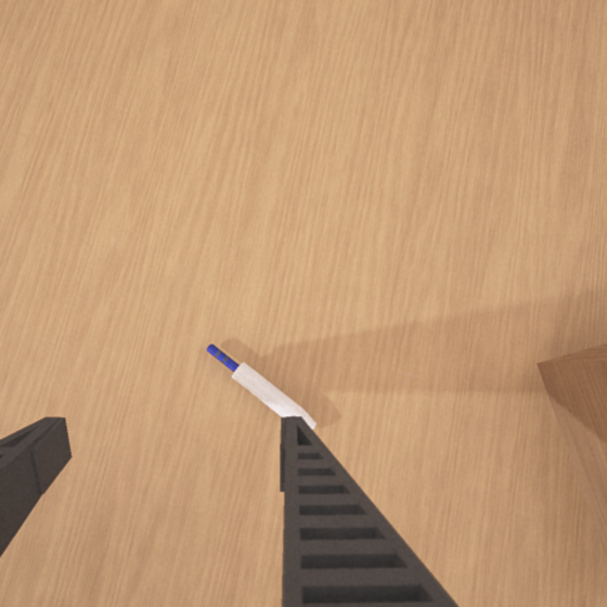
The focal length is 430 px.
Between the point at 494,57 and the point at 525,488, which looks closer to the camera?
the point at 525,488

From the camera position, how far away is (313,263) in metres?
0.172

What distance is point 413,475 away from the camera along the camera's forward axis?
0.525 feet

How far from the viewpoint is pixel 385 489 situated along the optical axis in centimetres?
15.9

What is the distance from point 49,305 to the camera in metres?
0.168

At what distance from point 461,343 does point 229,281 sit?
93mm

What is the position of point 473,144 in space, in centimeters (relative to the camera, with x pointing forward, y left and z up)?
(18.1, -7.1, 6.6)

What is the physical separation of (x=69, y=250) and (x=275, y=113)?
0.330 ft

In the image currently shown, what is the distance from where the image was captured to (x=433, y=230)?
0.175 meters

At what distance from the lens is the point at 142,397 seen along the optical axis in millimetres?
163

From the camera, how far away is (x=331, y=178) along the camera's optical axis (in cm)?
17.8

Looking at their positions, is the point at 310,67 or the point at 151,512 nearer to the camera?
the point at 151,512

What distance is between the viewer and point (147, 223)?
0.174m

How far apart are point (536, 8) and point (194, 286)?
0.631 feet

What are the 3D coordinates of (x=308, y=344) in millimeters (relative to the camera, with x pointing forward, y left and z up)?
(167, -2, -16)

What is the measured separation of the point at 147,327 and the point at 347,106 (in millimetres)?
122

